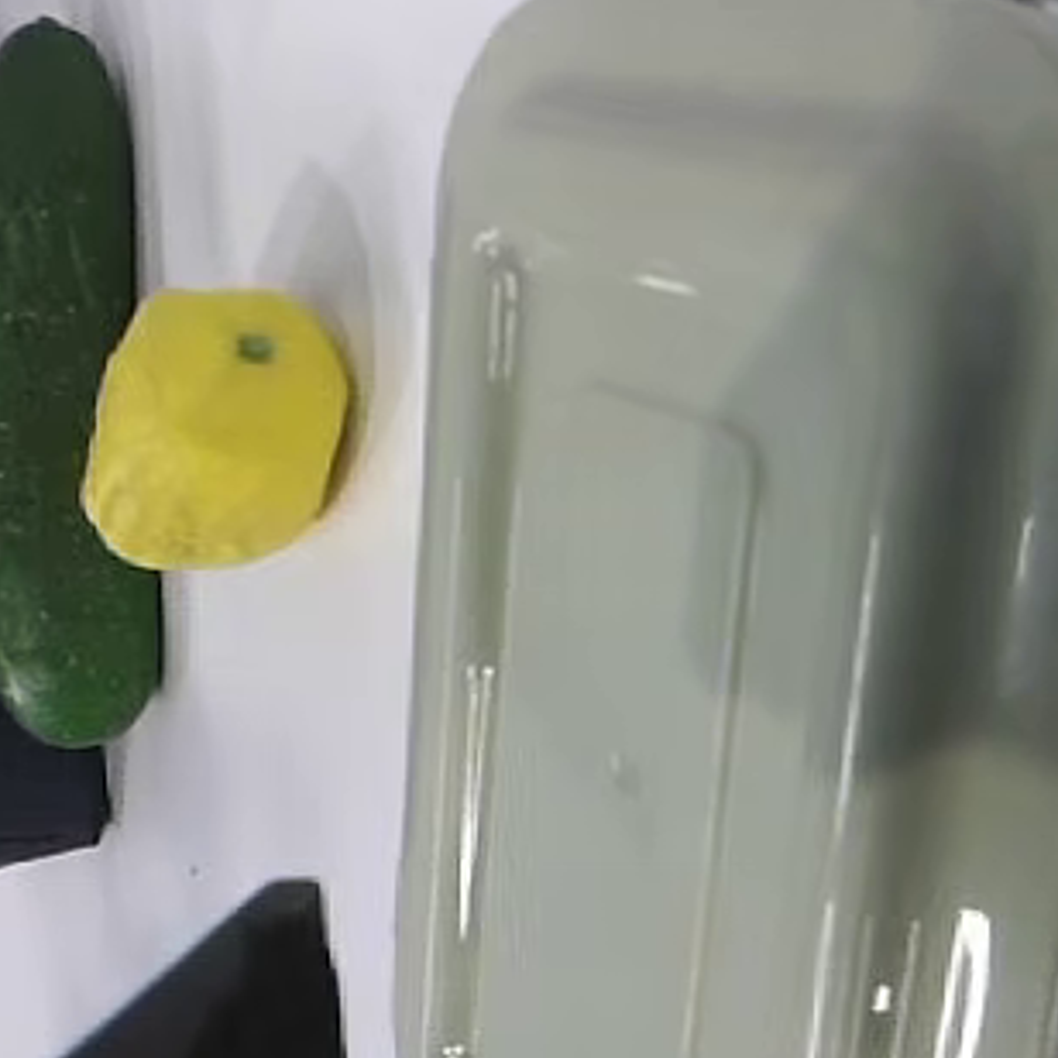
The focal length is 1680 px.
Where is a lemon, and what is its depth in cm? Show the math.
Pixel: (221, 417)
Edges: (195, 565), (242, 295)
Span in pixels = √((242 − 195)² + (565 − 295)²) = 274 px
True span ≈ 5.4 cm
Depth = focal length × true span ÷ span in pixels = 1680 × 5.4 ÷ 274 = 33.1 cm
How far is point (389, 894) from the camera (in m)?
0.34
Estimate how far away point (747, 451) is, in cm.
13.7
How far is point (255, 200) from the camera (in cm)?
35.5
